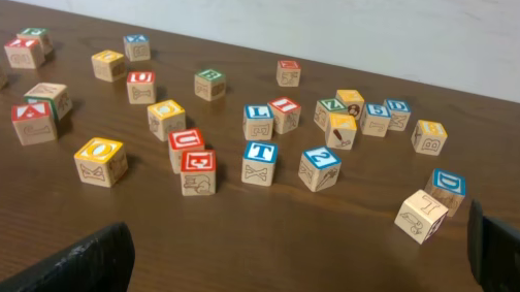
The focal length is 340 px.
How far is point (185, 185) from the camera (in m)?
0.296
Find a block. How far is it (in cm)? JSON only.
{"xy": [422, 213], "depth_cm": 28.6}
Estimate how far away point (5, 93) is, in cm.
39.4
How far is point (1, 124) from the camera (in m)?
0.348
